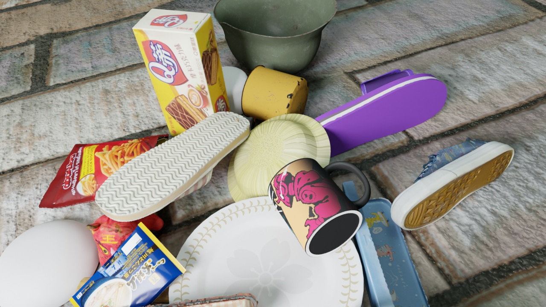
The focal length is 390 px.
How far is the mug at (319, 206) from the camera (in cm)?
50.2
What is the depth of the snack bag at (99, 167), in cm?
67.8
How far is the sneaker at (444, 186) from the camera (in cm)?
58.8
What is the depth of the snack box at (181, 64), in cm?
67.1
